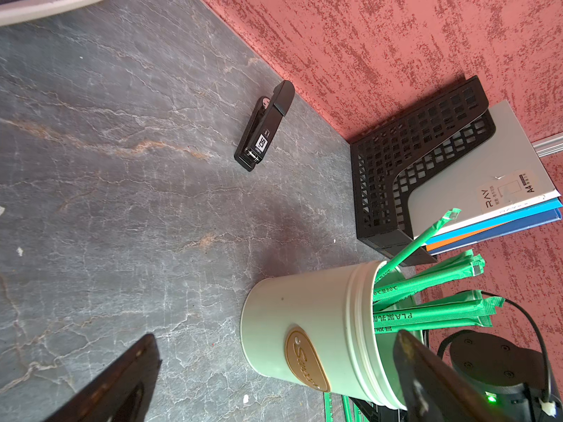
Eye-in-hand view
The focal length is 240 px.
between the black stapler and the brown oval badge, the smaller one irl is the brown oval badge.
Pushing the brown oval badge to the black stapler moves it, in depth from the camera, farther
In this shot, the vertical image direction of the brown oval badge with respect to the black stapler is down.
